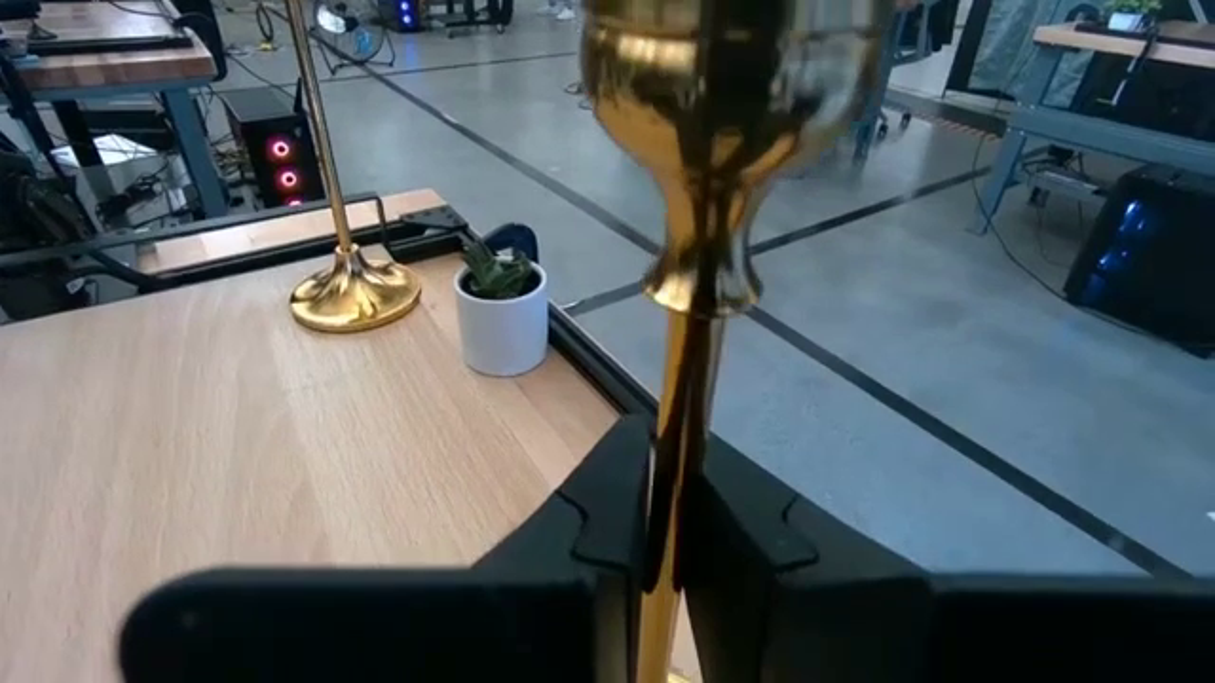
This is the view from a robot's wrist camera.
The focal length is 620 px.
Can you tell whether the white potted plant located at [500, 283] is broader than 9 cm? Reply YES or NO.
NO
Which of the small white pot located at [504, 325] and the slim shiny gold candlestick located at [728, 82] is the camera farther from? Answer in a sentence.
Measured from the camera, the farther of the small white pot located at [504, 325] and the slim shiny gold candlestick located at [728, 82] is the small white pot.
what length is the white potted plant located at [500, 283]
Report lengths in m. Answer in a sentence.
Lengthwise, the white potted plant located at [500, 283] comes in at around 0.099 m.
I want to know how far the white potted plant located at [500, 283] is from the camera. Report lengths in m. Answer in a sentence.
Measured from the camera, the white potted plant located at [500, 283] is 0.494 m away.
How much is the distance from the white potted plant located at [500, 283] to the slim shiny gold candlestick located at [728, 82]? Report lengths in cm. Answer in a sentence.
A string stretched from the white potted plant located at [500, 283] to the slim shiny gold candlestick located at [728, 82] would measure 44.0 cm.
